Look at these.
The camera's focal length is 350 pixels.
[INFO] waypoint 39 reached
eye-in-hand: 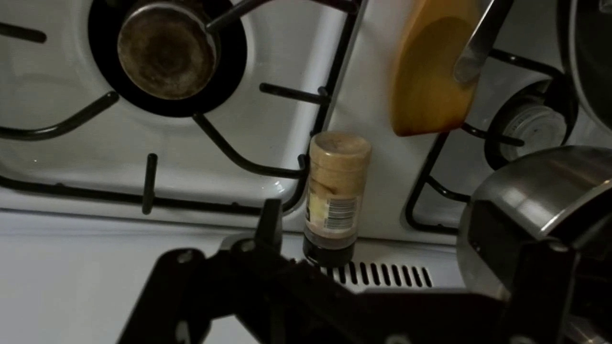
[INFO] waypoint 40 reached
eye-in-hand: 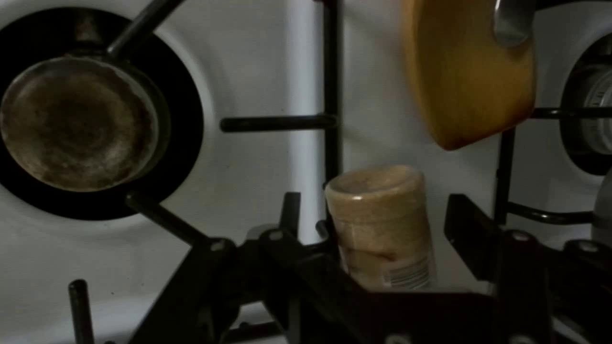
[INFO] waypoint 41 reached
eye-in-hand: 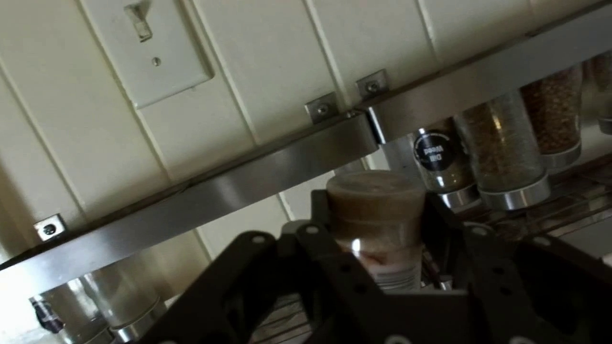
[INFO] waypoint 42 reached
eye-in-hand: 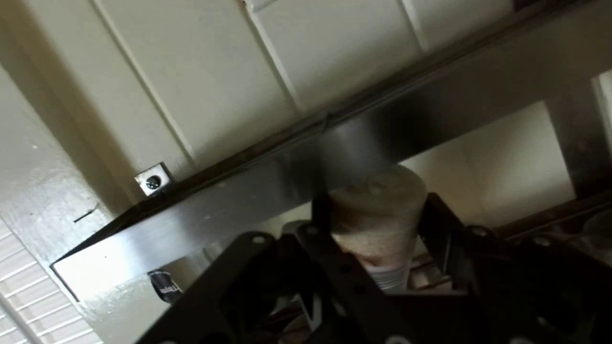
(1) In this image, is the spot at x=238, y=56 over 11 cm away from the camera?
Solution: Yes.
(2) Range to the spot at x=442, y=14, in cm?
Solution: 20 cm.
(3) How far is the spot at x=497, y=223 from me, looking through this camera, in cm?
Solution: 24 cm.
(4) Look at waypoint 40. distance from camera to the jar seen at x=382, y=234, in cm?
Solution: 14 cm.
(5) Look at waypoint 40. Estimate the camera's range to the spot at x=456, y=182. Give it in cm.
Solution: 20 cm.
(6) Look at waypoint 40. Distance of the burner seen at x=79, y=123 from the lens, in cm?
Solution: 15 cm.
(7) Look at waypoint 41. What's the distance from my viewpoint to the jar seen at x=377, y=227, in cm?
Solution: 16 cm.
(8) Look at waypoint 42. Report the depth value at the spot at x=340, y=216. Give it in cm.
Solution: 15 cm.
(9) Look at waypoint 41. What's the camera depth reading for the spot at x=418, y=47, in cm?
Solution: 29 cm.
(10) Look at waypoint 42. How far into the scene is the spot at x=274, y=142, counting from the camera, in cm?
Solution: 22 cm.
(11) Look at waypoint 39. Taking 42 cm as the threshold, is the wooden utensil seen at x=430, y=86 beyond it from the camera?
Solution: No.
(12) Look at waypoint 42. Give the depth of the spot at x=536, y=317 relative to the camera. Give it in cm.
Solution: 8 cm.
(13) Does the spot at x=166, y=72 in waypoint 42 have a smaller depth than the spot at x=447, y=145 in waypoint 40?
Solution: No.
